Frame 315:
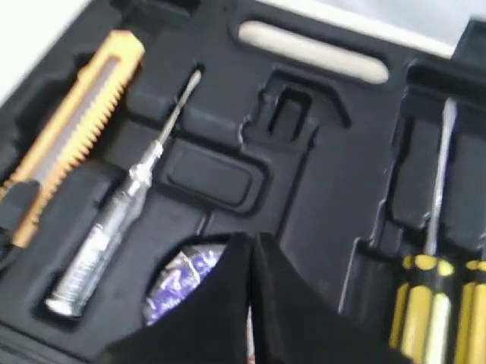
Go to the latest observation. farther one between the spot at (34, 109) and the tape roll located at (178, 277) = The spot at (34, 109)
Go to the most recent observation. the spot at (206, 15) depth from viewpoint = 0.23 m
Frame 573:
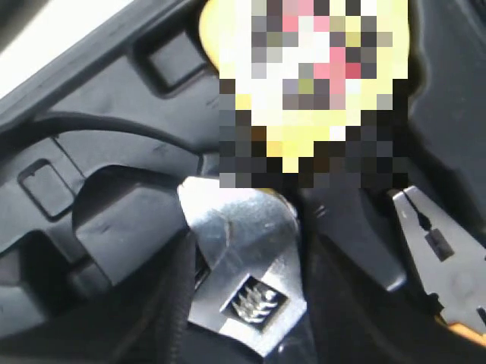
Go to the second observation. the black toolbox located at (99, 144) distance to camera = 0.13 m
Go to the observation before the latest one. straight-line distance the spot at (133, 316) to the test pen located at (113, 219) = 0.04 m
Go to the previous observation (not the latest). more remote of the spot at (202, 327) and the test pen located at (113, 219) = The test pen located at (113, 219)
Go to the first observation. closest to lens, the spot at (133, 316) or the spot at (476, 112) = The spot at (133, 316)
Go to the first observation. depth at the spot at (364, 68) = 0.22 m
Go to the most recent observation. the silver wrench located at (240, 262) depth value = 0.11 m
